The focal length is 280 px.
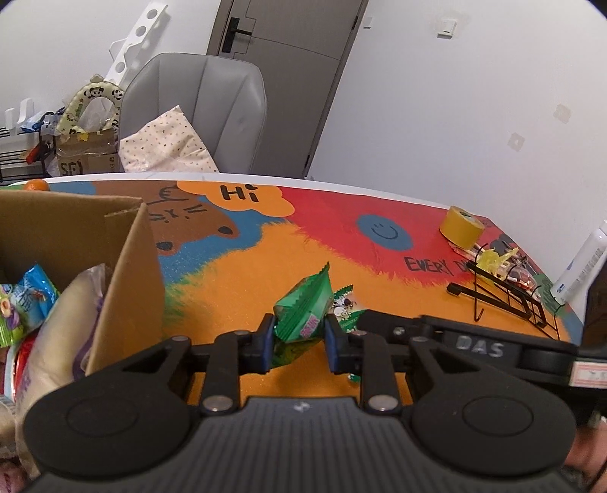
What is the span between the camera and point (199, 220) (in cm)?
31.4

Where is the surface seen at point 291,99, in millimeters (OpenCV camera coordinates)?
(-61, -1021, 1684)

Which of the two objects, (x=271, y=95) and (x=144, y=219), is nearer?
(x=144, y=219)

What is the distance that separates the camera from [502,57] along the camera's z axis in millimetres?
612

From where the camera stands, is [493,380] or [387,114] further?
[387,114]

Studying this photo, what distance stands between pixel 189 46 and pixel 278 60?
564mm

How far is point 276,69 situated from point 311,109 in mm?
377

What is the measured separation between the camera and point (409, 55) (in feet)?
3.44

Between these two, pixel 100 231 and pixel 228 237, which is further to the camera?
pixel 228 237

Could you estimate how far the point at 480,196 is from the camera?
31.81 inches

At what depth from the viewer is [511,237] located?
699mm

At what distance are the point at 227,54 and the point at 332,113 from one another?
31.89 inches

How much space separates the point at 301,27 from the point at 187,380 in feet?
6.31

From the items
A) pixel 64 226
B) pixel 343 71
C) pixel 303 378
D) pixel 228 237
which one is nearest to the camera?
pixel 64 226

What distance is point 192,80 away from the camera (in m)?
0.75

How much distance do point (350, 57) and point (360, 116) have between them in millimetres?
506

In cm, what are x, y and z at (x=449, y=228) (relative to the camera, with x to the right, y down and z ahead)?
(27.5, -4.6, 47.1)

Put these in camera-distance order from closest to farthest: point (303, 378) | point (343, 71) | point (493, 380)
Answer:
1. point (493, 380)
2. point (303, 378)
3. point (343, 71)

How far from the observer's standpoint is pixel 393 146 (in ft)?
4.02

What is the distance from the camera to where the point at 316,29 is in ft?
4.51

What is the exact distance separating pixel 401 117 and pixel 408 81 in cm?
19.6

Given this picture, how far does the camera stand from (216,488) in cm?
3.4

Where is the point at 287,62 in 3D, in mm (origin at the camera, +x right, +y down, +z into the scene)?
(-80, -1214, 1495)
